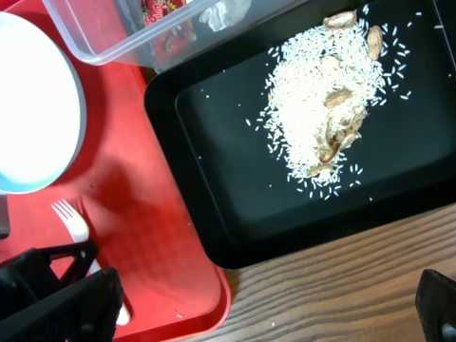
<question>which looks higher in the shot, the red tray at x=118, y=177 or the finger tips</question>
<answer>the red tray at x=118, y=177</answer>
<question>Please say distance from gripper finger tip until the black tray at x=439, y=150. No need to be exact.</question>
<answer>24cm</answer>
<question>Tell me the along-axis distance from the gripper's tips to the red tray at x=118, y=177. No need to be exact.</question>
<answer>22cm</answer>
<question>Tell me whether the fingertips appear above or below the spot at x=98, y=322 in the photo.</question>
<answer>above</answer>
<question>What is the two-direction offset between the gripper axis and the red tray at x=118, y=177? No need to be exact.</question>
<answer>left by 16cm, down by 7cm</answer>
